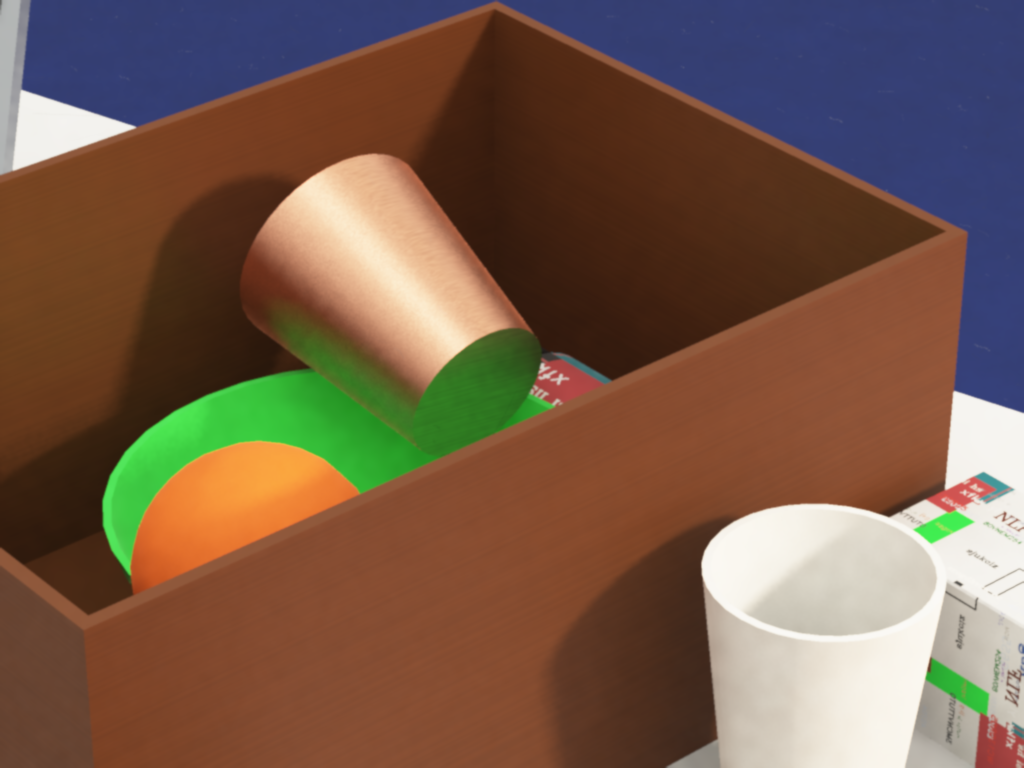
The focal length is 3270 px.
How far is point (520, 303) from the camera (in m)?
1.39
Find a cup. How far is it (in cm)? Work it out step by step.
Position in the image: (390, 305)
Opposite edges: (316, 370), (473, 252)
Apparent size = √((473 - 316)² + (370 - 252)²) = 196 px
Real size ≈ 7.5 cm
Depth = focal length · real size / apparent size = 3270 · 7.5 / 196 = 125.1 cm
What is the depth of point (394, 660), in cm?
105.5
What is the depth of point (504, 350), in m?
1.22
